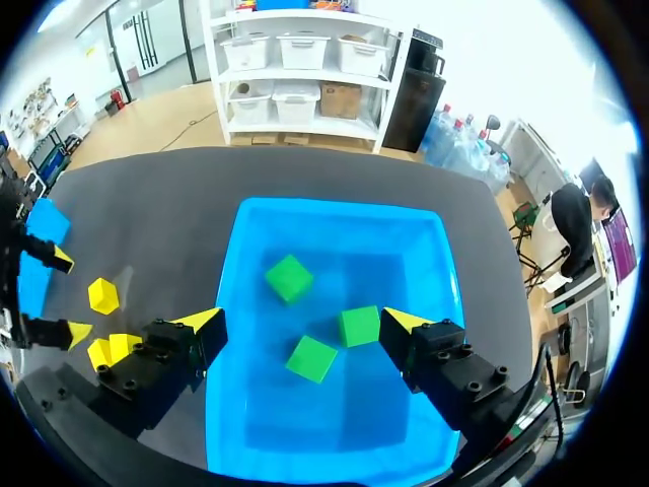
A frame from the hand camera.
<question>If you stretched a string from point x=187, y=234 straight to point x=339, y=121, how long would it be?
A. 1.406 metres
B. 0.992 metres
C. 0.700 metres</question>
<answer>A. 1.406 metres</answer>
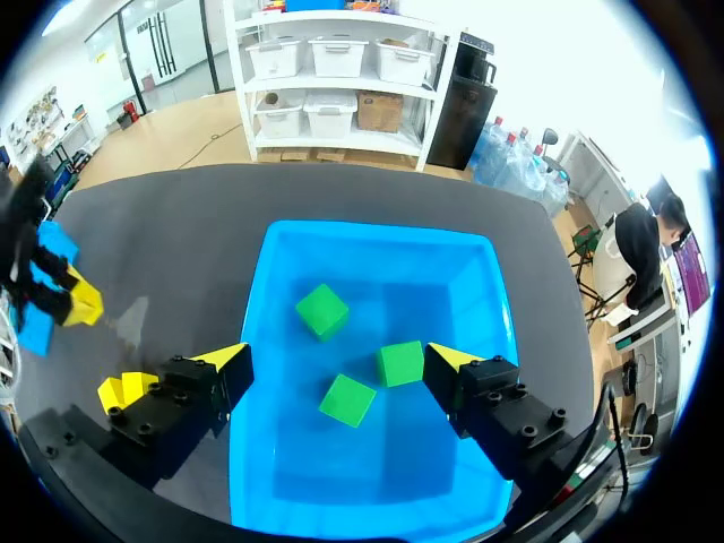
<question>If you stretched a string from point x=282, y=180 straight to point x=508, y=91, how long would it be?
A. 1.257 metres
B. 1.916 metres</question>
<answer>B. 1.916 metres</answer>
